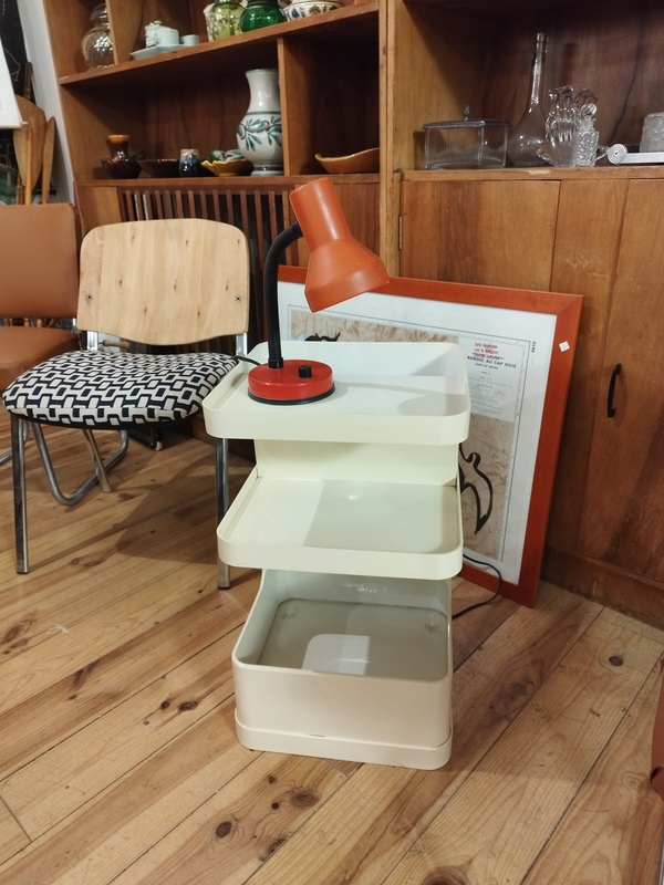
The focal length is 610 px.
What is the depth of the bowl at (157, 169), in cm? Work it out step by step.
Endpoints: (141, 168), (178, 168)
Physical size ≈ 12.3 cm
Apparent size = 178 − 141 = 37 px
Distance = focal length × physical size / apparent size = 610 × 12.3 / 37 = 202.8 cm
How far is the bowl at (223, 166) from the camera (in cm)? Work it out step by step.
Endpoints: (203, 167), (250, 164)
Physical size ≈ 13.8 cm
Apparent size = √((250 − 203)² + (167 − 164)²) = 47 px
Distance = focal length × physical size / apparent size = 610 × 13.8 / 47 = 179.1 cm
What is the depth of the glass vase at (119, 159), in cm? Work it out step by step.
Endpoints: (121, 134), (121, 179)
Physical size ≈ 15.8 cm
Apparent size = 179 − 134 = 45 px
Distance = focal length × physical size / apparent size = 610 × 15.8 / 45 = 214.2 cm
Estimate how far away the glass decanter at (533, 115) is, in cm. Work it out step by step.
Endpoints: (537, 33), (536, 167)
Physical size ≈ 27.4 cm
Apparent size = √((537 − 536)² + (167 − 33)²) = 134 px
Distance = focal length × physical size / apparent size = 610 × 27.4 / 134 = 124.7 cm
